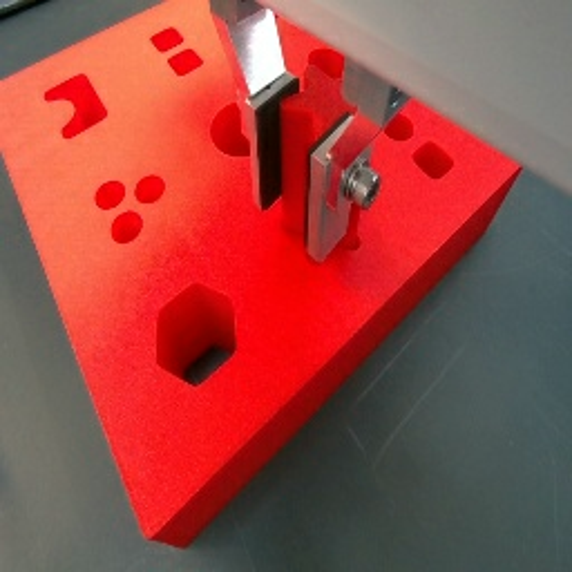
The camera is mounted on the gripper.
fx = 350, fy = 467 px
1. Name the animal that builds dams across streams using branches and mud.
The beaver
2. How far apart, point to point, are the block at x=260, y=425 and the spot at pixel x=423, y=231? (Unit: cm) A rough figure will do.
11 centimetres
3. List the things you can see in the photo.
There is a red board with shaped holes, a red piece held between metal gripper fingers, and a dark grey surface underneath.
4. Determine whether the block at x=260, y=425 is positioned at a distance of less than 5.5 centimetres from the camera.
no
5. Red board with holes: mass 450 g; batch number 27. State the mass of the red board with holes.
The red board with holes has a mass of 450 g.
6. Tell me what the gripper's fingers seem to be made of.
Metal, with dark pads
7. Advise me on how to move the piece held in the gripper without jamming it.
Keep it upright and move it slowly straight up or down, so it doesn't catch on the edges of the hole.
